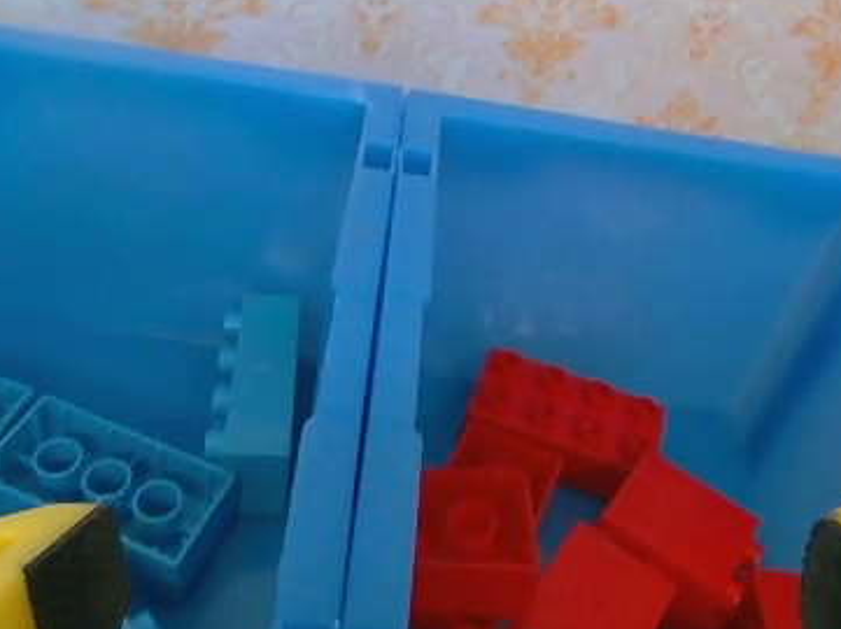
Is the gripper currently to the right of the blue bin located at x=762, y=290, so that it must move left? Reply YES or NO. NO
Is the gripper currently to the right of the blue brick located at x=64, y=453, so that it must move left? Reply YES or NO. YES
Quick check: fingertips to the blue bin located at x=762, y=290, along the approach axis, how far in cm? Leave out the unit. 19.4
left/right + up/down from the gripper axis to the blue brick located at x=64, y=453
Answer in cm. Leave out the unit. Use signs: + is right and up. -11.3, -10.0
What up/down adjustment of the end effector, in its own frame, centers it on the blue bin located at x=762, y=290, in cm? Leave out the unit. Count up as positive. -8.4
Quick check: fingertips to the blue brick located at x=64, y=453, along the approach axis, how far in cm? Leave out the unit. 13.0
